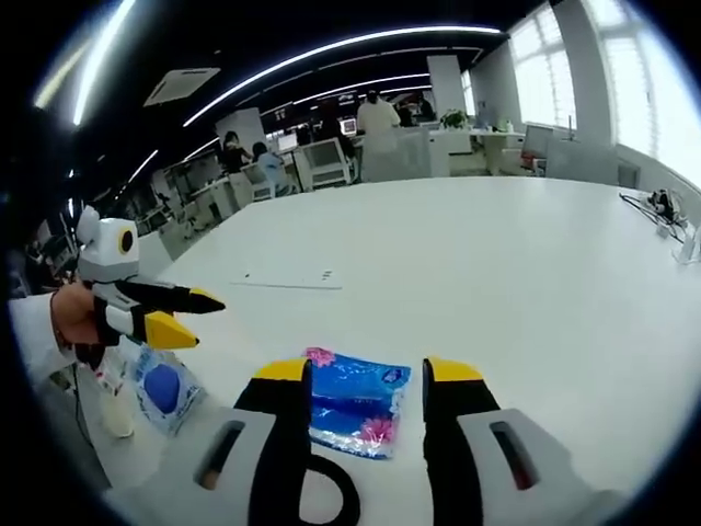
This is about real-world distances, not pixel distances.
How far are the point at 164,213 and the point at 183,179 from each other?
1.00 metres

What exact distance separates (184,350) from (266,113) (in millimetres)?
3775

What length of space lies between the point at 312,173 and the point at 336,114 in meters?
1.09

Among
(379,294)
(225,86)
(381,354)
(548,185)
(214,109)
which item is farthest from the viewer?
(214,109)

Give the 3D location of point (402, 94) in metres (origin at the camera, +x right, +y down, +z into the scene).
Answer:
(0.985, -3.955, 4.620)

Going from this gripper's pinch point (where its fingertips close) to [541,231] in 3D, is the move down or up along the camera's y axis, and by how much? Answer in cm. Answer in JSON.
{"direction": "up", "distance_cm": 10.8}

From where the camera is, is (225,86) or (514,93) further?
(225,86)

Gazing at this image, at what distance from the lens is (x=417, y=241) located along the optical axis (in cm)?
45.1

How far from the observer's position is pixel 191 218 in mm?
3853

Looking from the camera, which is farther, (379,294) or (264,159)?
(264,159)

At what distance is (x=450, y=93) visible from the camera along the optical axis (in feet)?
13.65

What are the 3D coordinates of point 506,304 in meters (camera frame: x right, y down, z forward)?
(0.197, 0.065, 0.268)

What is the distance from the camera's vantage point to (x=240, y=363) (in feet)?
0.88

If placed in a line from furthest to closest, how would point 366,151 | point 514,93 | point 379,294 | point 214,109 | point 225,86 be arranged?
1. point 214,109
2. point 225,86
3. point 514,93
4. point 366,151
5. point 379,294

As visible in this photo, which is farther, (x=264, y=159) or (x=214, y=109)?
(x=214, y=109)

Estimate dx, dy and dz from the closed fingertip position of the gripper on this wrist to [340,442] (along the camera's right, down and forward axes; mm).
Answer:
(-33, 123, 40)

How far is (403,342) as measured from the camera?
0.26 metres

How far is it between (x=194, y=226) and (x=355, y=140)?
3628mm

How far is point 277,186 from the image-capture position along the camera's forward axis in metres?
2.88

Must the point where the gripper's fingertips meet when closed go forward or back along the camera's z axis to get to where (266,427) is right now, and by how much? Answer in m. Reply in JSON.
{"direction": "back", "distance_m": 0.079}

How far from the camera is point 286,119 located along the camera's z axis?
297.2 centimetres

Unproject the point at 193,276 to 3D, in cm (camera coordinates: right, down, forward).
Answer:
(-48.2, 5.9, 53.2)

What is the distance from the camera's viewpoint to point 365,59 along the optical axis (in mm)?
3818

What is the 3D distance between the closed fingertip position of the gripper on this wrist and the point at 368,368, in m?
0.13

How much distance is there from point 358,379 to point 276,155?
3350 mm

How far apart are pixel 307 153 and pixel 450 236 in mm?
2447

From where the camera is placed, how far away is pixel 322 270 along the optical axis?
1.410 ft
